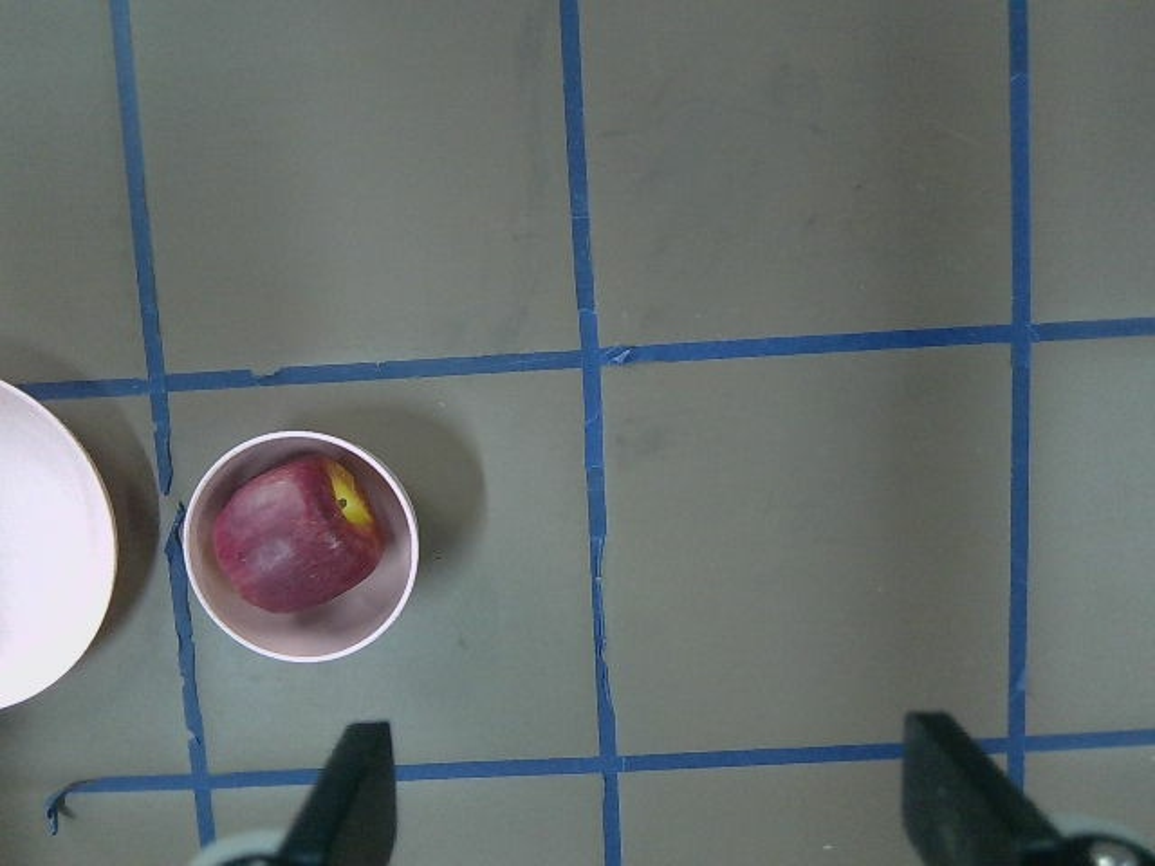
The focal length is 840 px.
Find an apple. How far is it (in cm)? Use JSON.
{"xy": [298, 536], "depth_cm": 40.7}
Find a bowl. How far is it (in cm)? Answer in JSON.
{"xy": [322, 632], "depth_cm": 43.9}
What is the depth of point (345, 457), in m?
0.451
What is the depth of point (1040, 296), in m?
0.454
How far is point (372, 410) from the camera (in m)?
0.469
